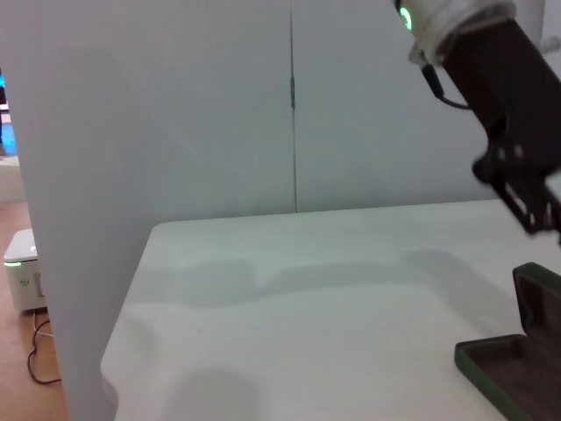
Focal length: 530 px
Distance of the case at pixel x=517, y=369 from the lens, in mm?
409 mm
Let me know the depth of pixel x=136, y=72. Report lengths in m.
0.722 m
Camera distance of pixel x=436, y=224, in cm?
75.0 cm
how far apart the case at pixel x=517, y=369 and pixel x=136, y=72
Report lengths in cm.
58.1 cm
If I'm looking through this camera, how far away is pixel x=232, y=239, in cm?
69.9 cm
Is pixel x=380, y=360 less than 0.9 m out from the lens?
yes
